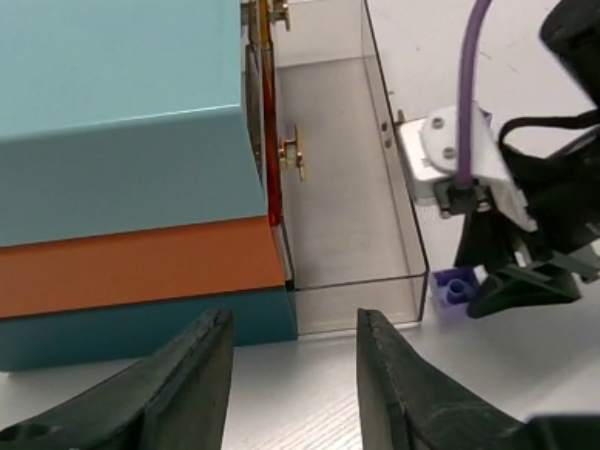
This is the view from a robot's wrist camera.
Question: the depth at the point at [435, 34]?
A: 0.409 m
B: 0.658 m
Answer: B: 0.658 m

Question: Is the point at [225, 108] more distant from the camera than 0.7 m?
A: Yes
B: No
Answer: B: No

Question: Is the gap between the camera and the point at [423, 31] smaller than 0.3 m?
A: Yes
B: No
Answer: B: No

